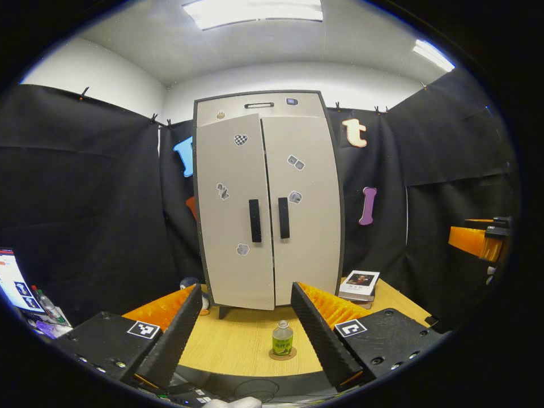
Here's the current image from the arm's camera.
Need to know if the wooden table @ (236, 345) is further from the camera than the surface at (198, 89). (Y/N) N
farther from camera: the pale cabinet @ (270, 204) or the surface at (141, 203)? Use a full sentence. Between the pale cabinet @ (270, 204) and the surface at (141, 203), the greater distance from the camera belongs to the surface at (141, 203).
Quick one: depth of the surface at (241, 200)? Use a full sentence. The depth of the surface at (241, 200) is 55.3 cm.
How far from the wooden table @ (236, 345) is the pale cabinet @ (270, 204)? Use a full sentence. The vector from the pale cabinet @ (270, 204) to the wooden table @ (236, 345) has a length of 60.7 cm.
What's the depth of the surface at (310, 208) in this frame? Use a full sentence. The camera depth at the surface at (310, 208) is 56.4 cm.
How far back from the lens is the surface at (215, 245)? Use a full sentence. In camera coordinates, the surface at (215, 245) has a depth of 59.6 cm.
